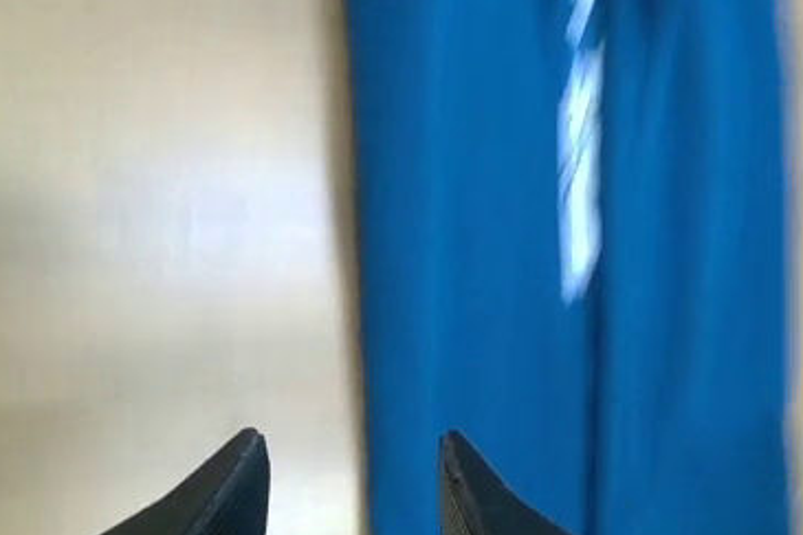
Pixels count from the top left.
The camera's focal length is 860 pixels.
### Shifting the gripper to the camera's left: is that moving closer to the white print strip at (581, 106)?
No

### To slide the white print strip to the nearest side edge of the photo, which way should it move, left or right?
Right

